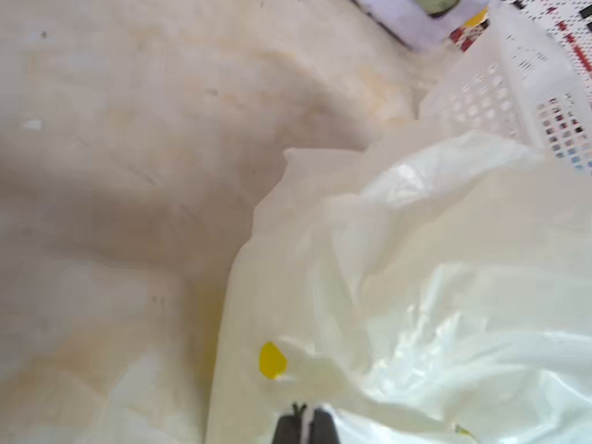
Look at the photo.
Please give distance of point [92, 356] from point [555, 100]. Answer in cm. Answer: 55.5 cm
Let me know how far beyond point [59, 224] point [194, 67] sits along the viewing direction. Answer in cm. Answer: 6.7 cm
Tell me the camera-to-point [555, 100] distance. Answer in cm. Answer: 48.2 cm
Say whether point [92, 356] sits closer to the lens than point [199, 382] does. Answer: yes
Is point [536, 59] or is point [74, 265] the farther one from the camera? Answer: point [536, 59]
